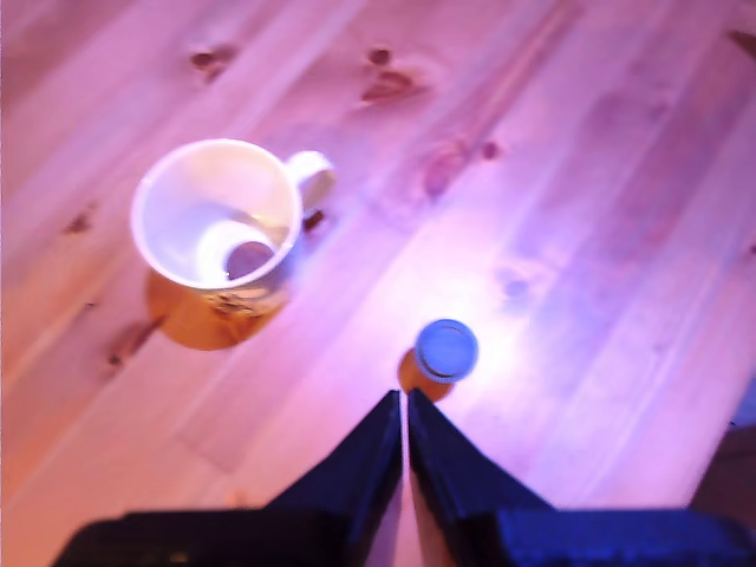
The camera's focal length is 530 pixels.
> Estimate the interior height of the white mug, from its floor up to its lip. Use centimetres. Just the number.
7.4
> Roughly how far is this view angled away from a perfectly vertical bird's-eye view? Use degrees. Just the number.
17
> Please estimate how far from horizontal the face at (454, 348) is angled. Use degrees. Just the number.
1
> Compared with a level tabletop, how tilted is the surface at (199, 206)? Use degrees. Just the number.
85
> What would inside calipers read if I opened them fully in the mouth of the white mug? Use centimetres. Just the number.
7.7
